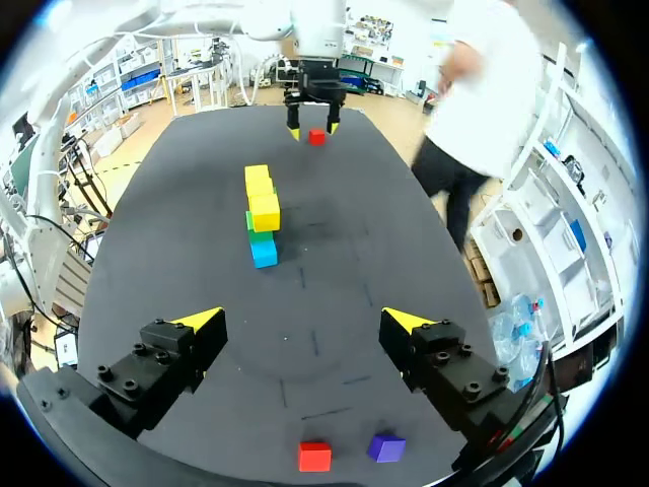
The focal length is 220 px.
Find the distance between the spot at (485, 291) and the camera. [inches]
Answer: 41.3 inches.
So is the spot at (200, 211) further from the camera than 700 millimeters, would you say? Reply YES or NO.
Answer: NO.
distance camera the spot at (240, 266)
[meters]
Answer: 0.281 meters.
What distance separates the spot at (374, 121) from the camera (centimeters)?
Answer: 226.5 centimeters.
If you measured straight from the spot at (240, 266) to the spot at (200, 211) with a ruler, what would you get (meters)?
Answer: 0.134 meters.
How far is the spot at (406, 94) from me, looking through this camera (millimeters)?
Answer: 3248 millimeters.
